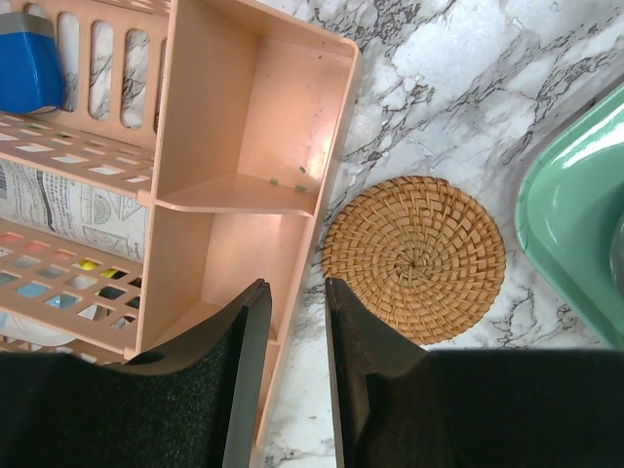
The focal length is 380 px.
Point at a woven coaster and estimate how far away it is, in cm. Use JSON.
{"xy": [413, 258], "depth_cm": 22.9}
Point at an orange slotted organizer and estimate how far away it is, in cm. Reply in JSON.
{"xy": [244, 117], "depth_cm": 22.5}
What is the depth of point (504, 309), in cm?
23.2
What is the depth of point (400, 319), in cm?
24.3
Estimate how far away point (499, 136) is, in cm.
20.5
